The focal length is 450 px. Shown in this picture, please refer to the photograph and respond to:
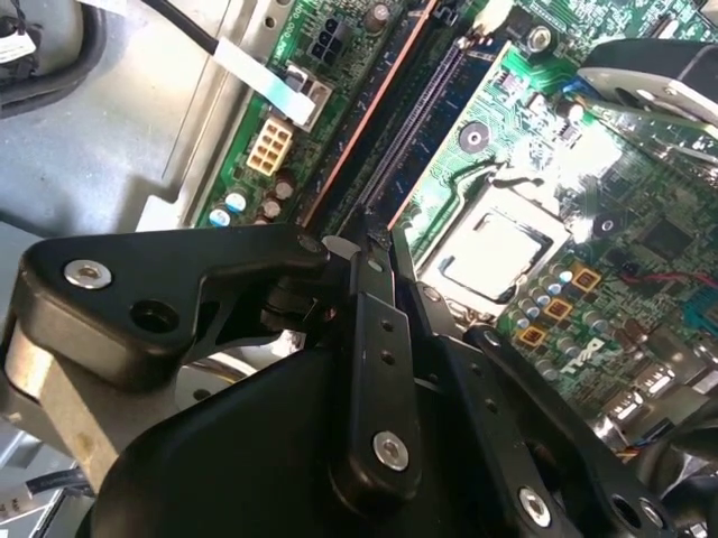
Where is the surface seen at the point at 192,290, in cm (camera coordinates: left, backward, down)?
(2.9, -7.8, 0.4)

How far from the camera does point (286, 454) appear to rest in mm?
64

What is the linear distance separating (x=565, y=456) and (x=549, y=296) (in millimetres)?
126

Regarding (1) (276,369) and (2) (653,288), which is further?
(2) (653,288)

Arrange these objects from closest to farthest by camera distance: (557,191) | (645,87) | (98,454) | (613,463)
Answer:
(98,454), (613,463), (645,87), (557,191)

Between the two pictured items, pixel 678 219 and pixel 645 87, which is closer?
pixel 645 87

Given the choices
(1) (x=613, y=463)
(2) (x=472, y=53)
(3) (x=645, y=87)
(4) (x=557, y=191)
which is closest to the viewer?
(1) (x=613, y=463)

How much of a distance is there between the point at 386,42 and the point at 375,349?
112mm

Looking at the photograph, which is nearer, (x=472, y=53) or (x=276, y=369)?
(x=276, y=369)

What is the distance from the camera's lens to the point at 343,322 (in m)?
0.10

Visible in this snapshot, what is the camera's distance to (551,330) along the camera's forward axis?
222 mm

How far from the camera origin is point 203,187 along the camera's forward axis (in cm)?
18.6

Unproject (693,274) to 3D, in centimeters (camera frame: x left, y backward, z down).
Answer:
(-16.1, -21.0, 0.3)

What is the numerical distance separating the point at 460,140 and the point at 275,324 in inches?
4.28

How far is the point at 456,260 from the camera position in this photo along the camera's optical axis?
0.637 feet

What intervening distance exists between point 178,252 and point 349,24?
10.6 cm

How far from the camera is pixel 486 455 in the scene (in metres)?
0.07

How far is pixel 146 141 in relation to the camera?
0.18 metres

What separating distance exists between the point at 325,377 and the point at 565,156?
14.6 centimetres

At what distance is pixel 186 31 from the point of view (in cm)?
14.3

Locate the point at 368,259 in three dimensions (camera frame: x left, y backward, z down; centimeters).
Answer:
(-0.3, -12.4, -0.2)

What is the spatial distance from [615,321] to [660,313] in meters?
0.02

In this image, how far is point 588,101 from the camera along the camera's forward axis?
0.15 meters
